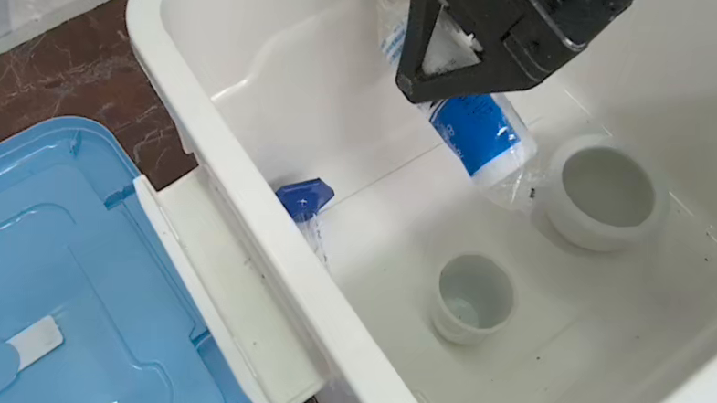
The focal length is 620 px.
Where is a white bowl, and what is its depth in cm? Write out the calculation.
Position in the image: (599, 199)
Opposite edges: (564, 237), (637, 156)
Size in the image = √((637 - 564)² + (237 - 156)²) = 109 px
Physical size ≈ 6.9 cm
Distance = focal length · physical size / size in the image = 620 · 6.9 / 109 = 39.2 cm
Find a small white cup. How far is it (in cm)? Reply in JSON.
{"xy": [472, 298], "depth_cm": 33.9}
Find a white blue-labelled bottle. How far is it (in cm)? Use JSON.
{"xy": [477, 128], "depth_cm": 28.0}
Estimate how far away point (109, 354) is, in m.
0.346
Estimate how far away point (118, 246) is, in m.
0.376
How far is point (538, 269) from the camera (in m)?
0.382
